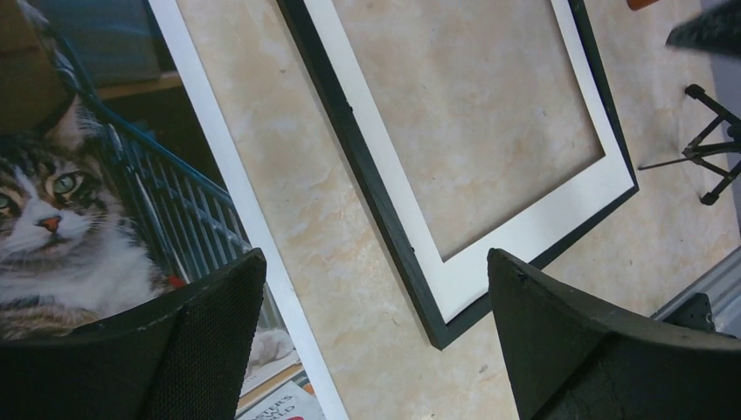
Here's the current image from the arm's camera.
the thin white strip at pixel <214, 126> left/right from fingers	left by 0.117 metres
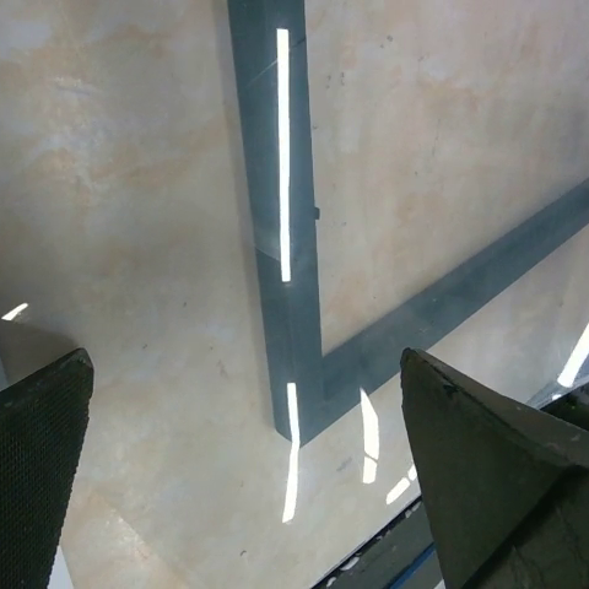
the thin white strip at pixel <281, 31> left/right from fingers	right by 0.011 metres
